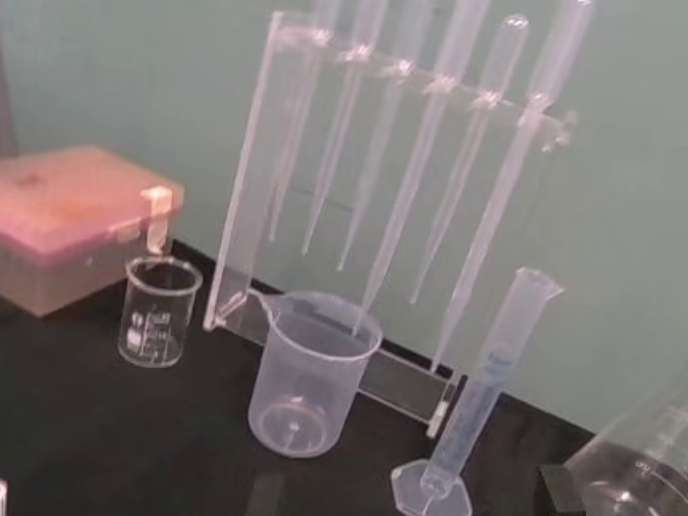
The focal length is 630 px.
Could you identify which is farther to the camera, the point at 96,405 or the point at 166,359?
the point at 166,359

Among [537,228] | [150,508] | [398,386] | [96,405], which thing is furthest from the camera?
[537,228]

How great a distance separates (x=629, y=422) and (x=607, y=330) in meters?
0.346

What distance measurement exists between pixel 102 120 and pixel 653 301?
2.208 feet

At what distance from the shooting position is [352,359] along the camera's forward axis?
29.0 centimetres

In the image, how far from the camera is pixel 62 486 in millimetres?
268

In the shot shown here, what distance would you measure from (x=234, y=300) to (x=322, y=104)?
32.9 cm

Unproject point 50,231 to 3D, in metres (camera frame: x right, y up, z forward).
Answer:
(-0.156, 0.014, 0.340)

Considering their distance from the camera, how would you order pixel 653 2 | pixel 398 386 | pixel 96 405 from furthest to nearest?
1. pixel 653 2
2. pixel 398 386
3. pixel 96 405

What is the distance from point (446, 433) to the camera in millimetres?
302

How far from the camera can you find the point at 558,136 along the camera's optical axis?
0.297 meters

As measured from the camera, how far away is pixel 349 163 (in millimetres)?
678

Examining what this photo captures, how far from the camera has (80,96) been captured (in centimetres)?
79.8

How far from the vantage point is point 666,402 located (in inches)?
11.55

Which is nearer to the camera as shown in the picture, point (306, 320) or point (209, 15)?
point (306, 320)

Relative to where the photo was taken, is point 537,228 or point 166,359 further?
point 537,228

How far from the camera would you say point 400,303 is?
2.218 ft

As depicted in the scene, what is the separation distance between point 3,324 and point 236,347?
12.6 cm

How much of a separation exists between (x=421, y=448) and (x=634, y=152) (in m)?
0.379

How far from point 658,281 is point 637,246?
41 millimetres

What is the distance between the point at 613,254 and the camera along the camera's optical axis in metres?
0.607

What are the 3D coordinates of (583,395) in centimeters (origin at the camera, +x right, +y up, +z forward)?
(26.1, -15.0, 66.8)

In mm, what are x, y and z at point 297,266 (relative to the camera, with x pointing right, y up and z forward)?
(-55, -11, 754)
